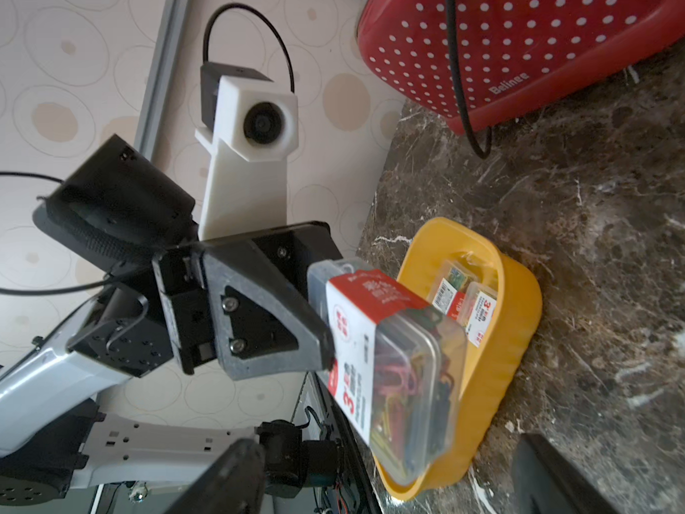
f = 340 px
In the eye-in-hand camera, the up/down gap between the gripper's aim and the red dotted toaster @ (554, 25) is 12.4 centimeters up.
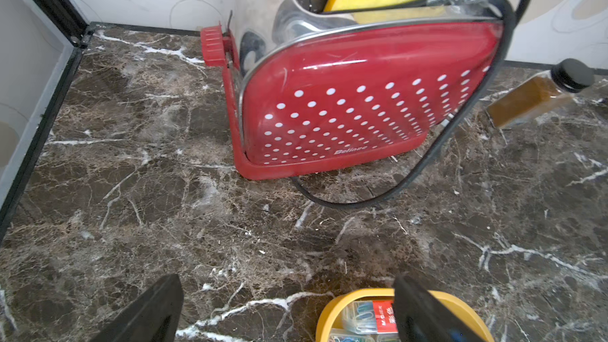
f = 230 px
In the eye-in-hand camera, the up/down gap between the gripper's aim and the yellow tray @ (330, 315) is 11.6 centimeters down.
